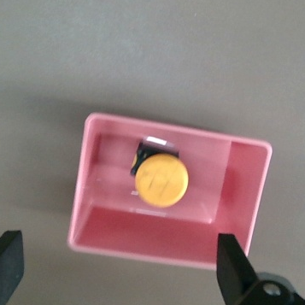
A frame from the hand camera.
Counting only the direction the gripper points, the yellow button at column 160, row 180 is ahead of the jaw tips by 7.5 cm.
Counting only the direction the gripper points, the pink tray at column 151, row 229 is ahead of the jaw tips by 13.5 cm.
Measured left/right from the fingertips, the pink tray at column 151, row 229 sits 1.8 cm right.
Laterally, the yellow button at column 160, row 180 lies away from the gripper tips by 2.2 cm right.
